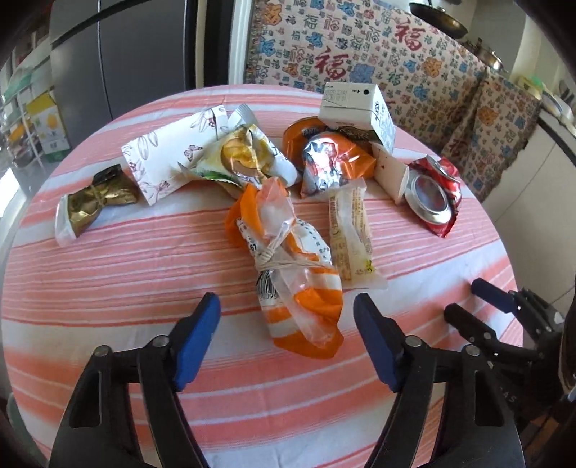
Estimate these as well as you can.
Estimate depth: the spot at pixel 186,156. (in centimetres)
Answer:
Its depth is about 14.3 cm.
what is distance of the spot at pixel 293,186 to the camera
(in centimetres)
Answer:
About 19.3 cm from the camera.
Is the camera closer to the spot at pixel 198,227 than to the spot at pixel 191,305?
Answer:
No
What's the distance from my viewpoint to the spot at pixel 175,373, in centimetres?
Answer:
Depth: 6.0 cm.
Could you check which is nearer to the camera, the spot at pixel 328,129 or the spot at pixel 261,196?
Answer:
The closer one is the spot at pixel 261,196.
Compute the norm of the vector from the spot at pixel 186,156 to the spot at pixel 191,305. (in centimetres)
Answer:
Approximately 10.4 cm.
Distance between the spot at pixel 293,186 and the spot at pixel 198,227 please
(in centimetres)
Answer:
Approximately 8.9 cm.
